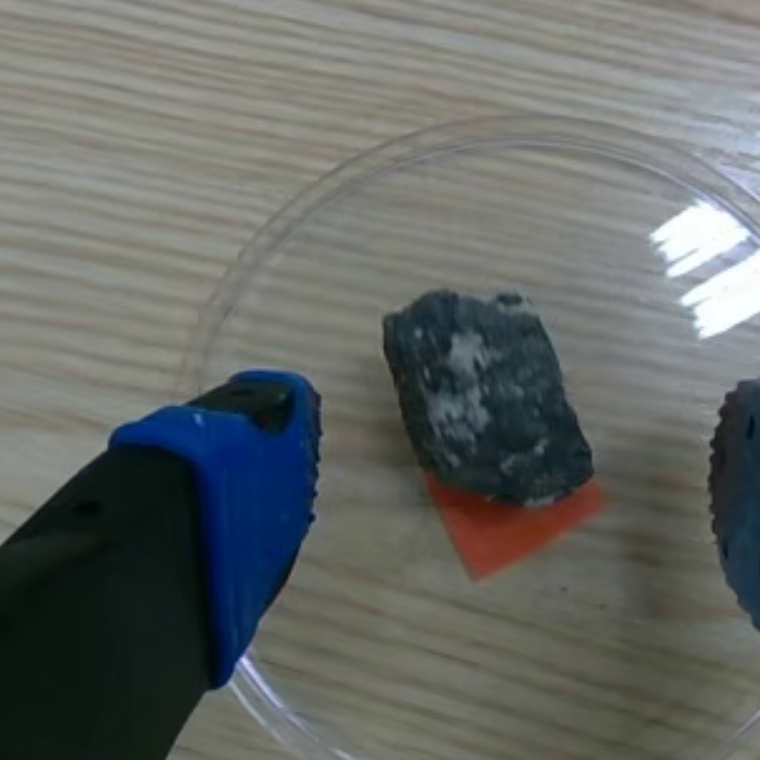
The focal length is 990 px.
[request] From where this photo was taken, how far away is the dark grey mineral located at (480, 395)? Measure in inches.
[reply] Around 4.7 inches
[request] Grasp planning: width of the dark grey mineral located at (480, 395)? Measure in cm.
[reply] Around 2.0 centimetres
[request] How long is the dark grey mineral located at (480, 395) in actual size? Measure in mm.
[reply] Around 29 millimetres
